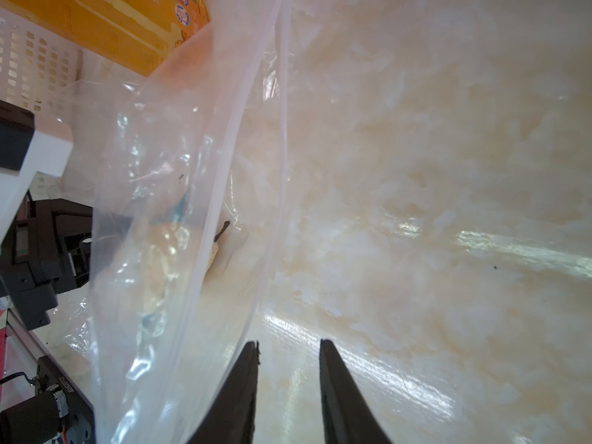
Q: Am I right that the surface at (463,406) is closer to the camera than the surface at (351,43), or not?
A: yes
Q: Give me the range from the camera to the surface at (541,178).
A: roughly 13.5 cm
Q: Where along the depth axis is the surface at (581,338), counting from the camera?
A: roughly 12.9 cm
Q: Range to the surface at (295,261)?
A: roughly 19.9 cm
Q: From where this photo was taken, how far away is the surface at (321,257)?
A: roughly 18.9 cm
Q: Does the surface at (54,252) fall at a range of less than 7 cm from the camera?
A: no
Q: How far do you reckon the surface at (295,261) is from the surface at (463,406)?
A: roughly 12.9 cm
